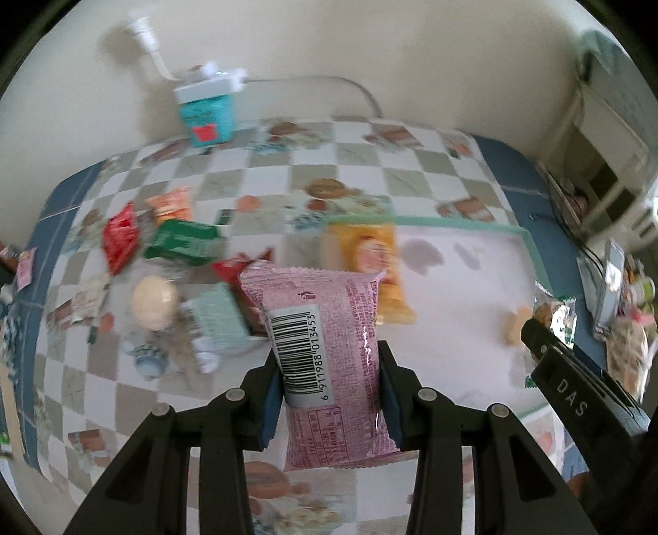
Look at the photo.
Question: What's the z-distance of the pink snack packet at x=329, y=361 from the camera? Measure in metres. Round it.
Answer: The pink snack packet at x=329, y=361 sits about 0.09 metres away.

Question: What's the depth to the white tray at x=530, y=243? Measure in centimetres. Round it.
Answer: 27 centimetres, roughly.

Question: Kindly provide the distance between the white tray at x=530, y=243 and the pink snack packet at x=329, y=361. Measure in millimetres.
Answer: Roughly 345 millimetres in a straight line.

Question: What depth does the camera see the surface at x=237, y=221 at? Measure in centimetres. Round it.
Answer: Around 29 centimetres.

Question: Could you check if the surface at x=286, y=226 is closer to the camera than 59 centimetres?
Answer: yes

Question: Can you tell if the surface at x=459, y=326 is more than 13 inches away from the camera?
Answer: no

